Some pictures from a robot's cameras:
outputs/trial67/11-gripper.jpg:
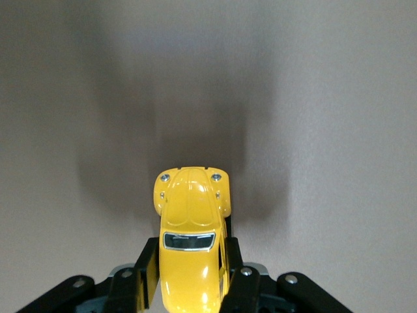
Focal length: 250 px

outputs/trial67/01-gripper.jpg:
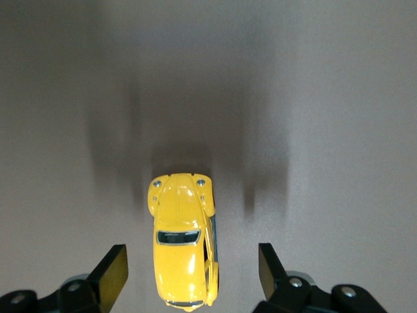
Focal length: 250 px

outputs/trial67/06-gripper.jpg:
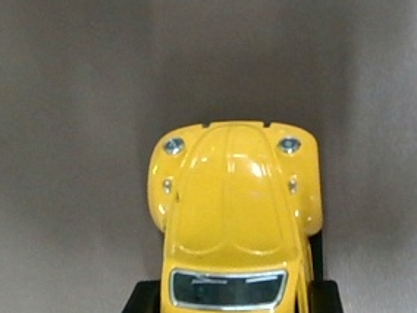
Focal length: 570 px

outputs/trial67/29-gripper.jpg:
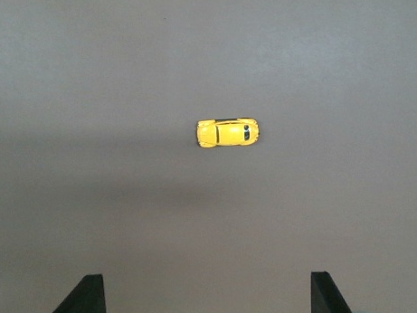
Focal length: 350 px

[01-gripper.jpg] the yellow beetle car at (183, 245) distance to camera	15 cm
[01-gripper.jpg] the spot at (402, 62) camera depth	16 cm
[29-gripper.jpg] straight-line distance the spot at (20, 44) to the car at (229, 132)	40 cm
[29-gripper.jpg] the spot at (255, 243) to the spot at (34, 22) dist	55 cm
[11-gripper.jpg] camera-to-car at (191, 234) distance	13 cm
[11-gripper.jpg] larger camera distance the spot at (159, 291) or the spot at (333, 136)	the spot at (159, 291)
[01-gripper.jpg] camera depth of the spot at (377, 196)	17 cm
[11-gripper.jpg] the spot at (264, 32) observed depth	14 cm
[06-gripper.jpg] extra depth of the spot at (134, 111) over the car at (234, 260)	4 cm
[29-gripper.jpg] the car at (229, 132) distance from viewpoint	58 cm
